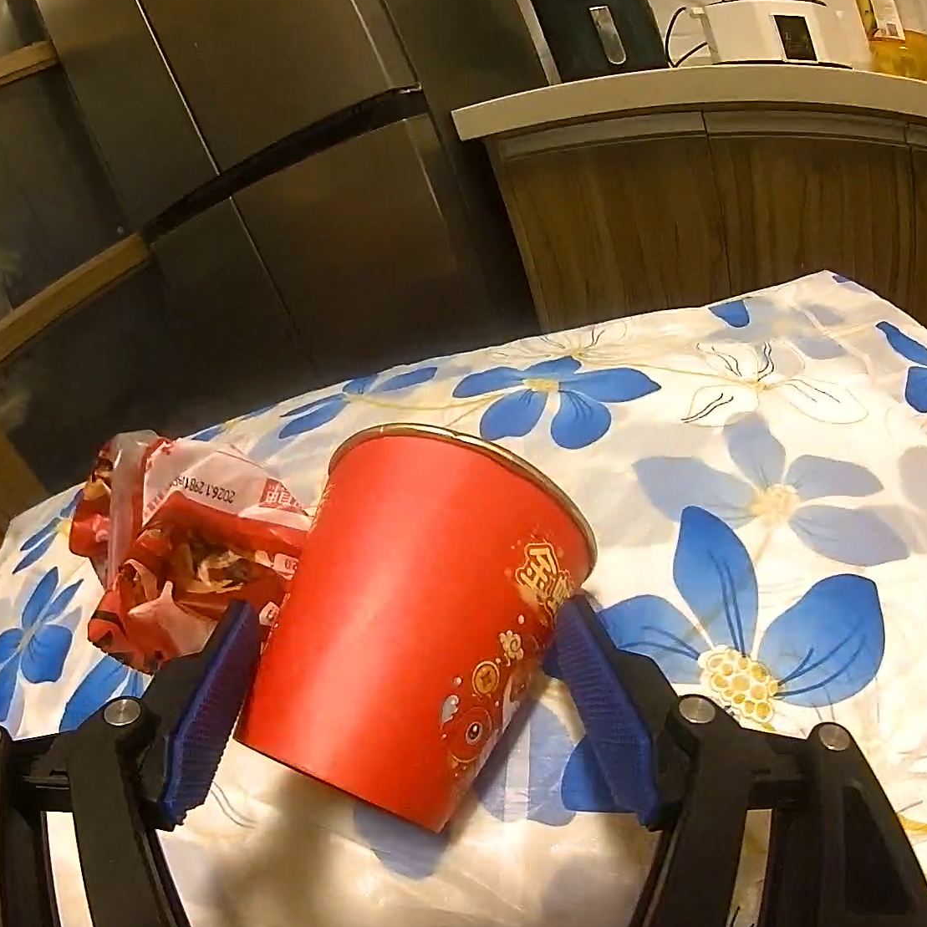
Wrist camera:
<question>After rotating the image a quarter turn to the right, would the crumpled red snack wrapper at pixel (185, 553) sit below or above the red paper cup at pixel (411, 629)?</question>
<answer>above</answer>
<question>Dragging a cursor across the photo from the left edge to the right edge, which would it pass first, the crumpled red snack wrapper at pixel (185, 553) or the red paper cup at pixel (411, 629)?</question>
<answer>the crumpled red snack wrapper</answer>
